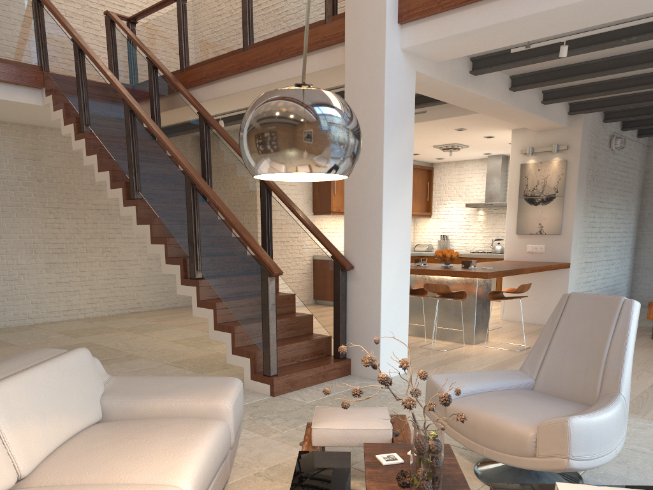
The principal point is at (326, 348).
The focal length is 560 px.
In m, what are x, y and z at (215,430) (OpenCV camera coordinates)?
(-0.53, 0.39, 2.69)

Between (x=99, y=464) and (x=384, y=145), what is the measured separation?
3576 millimetres

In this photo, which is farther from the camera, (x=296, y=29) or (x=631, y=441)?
(x=296, y=29)

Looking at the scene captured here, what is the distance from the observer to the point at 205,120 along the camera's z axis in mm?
6140

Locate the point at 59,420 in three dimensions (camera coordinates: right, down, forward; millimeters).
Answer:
(-1221, 330, 2543)

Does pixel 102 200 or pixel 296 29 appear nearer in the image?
pixel 296 29

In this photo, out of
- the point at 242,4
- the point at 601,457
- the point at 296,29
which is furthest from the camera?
the point at 242,4

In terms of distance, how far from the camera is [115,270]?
363 inches

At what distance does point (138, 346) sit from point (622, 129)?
7.91 meters

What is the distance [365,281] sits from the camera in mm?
5080

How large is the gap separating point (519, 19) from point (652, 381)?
130 inches

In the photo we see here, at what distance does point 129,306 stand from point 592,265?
24.7 ft

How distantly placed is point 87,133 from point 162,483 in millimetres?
5313

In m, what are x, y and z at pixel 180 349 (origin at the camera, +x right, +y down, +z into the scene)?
(-1.71, 0.01, 6.53)

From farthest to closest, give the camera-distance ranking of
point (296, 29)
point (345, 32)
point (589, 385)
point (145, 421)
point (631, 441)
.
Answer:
point (296, 29), point (345, 32), point (631, 441), point (589, 385), point (145, 421)

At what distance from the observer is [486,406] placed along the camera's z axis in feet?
9.82

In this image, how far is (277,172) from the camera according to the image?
136cm

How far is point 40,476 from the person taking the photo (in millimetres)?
2256

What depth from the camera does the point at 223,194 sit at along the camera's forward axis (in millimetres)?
6173

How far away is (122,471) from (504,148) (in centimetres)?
969

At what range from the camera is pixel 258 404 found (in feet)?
14.6

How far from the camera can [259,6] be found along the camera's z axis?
5.78 meters

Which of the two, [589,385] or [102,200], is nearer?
[589,385]
